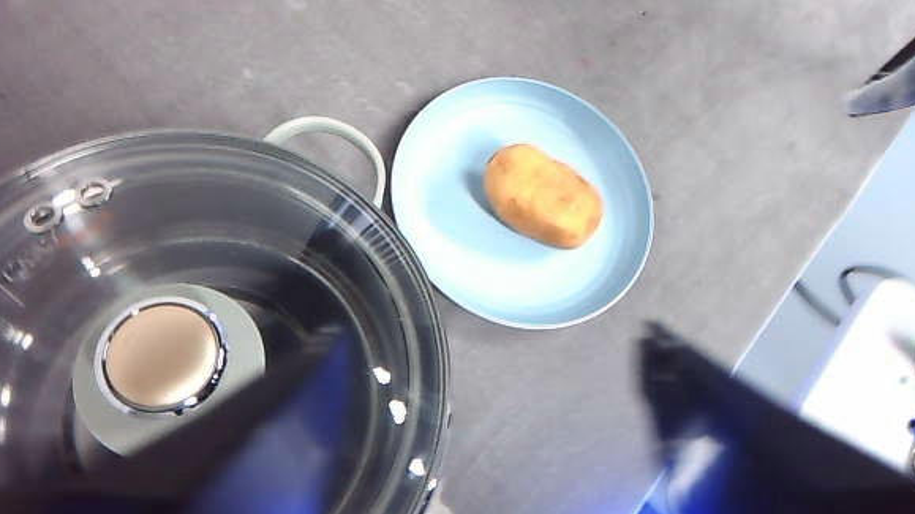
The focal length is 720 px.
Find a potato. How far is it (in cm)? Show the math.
Pixel: (534, 192)
Opposite edges: (487, 167), (597, 229)
Apparent size = sqrt((597 - 487)**2 + (229 - 167)**2) = 126 px
True size ~ 9.1 cm
Distance = focal length * true size / apparent size = 720 * 9.1 / 126 = 52.0 cm
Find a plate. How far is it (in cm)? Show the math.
Pixel: (517, 280)
Opposite edges: (455, 89), (593, 315)
Apparent size = sqrt((593 - 455)**2 + (315 - 89)**2) = 265 px
True size ~ 20.1 cm
Distance = focal length * true size / apparent size = 720 * 20.1 / 265 = 54.6 cm
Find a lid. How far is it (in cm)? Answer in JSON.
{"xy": [158, 268], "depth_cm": 37.9}
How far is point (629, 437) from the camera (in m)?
0.503
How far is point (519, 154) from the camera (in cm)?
50.8
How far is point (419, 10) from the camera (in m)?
0.598
